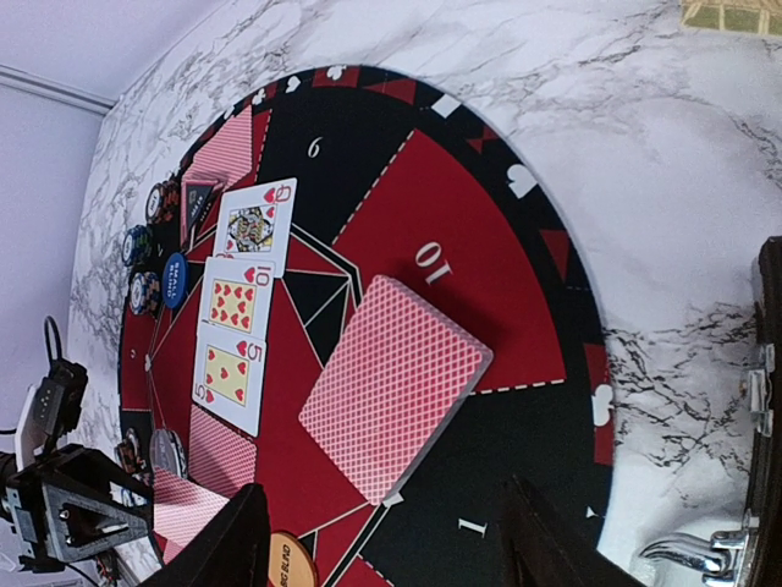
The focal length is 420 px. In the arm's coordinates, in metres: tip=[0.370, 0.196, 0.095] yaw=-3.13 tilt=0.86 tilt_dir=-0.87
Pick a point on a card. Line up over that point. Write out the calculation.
Card: at (229, 357)
Where the gripper would land: (503, 445)
Gap right in the picture ≈ -0.189 m
Gap up in the picture ≈ 0.038 m
Picture right, in the arm's axes = (cos(yaw), sin(yaw)) = (cos(-3.13), sin(-3.13)) = (-1.000, -0.012)
Picture up, in the arm's axes = (-sin(yaw), cos(yaw)) = (0.012, -1.000)
Move = gap right × picture right + gap up × picture up = -0.189 × (-1.000, -0.012) + 0.038 × (0.012, -1.000) = (0.189, -0.036) m
New position = tip + move = (0.370, 0.196) + (0.189, -0.036) = (0.559, 0.160) m
Length of the move = √(0.189² + (-0.036)²) = 0.192 m
Lined up before moving (within 0.02 m)? 0.192 ≥ 0.02, so no
